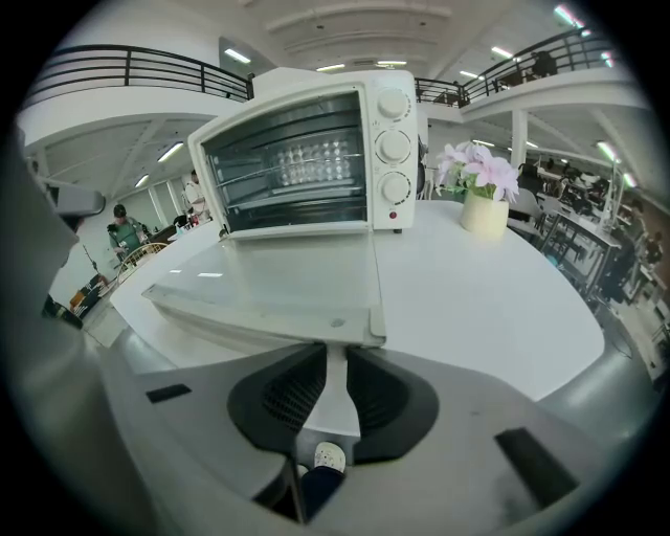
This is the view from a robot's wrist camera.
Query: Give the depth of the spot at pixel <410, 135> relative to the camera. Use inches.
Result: The camera is 6.9 in from the spot at pixel <410, 135>.
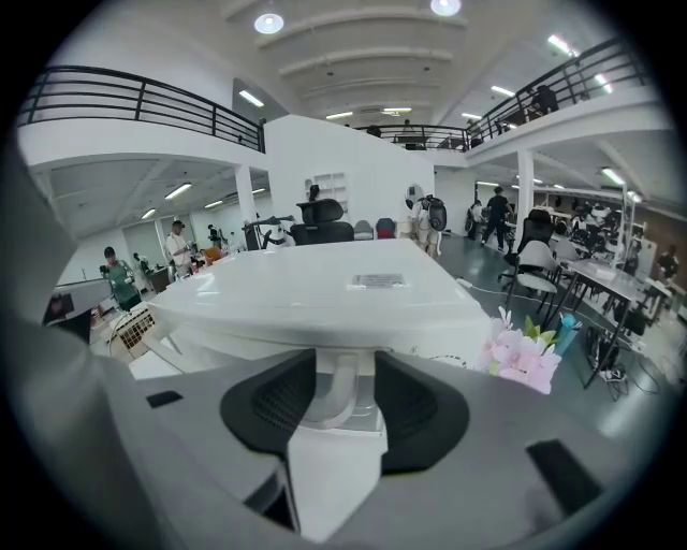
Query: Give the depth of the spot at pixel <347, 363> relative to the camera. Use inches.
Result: The camera is 4.3 in from the spot at pixel <347, 363>.
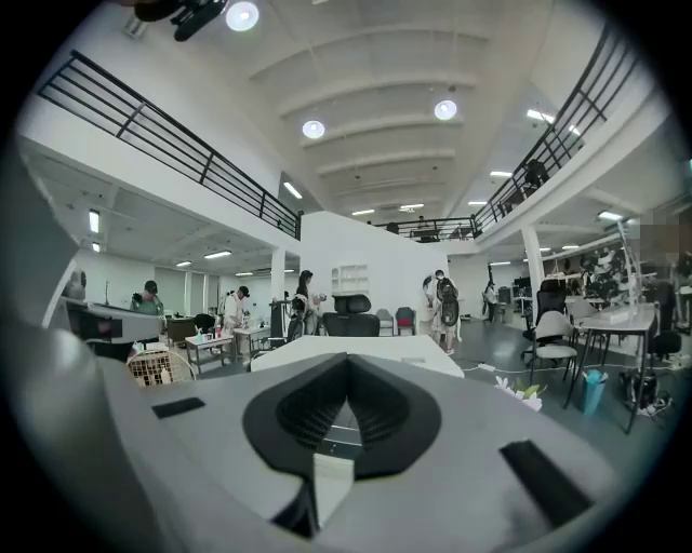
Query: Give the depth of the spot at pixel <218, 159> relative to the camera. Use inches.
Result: The camera is 89.3 in from the spot at pixel <218, 159>.
